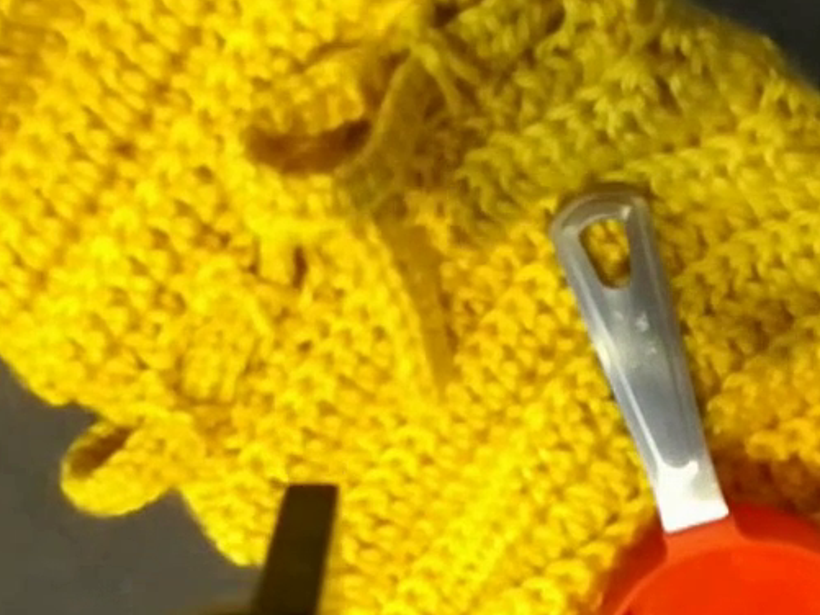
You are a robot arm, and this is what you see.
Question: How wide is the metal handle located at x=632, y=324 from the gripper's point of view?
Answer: Approx. 1.6 centimetres.

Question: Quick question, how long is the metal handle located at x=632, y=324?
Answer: Approx. 7.1 centimetres.

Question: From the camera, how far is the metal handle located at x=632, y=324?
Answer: Approx. 24.2 centimetres.

